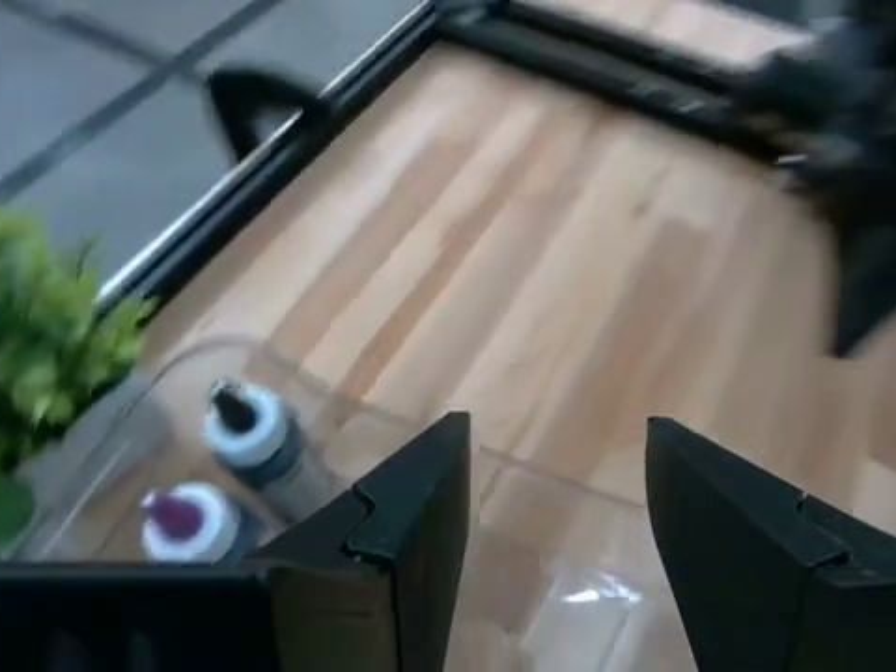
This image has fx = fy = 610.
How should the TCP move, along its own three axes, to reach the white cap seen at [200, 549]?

left: 11.9 cm / down: 8.3 cm / forward: 7.3 cm

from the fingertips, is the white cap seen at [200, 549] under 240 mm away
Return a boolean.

true

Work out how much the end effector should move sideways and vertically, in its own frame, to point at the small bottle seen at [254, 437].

left: 11.0 cm / down: 5.8 cm

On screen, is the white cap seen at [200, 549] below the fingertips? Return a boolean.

true

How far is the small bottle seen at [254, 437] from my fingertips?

16.5 cm

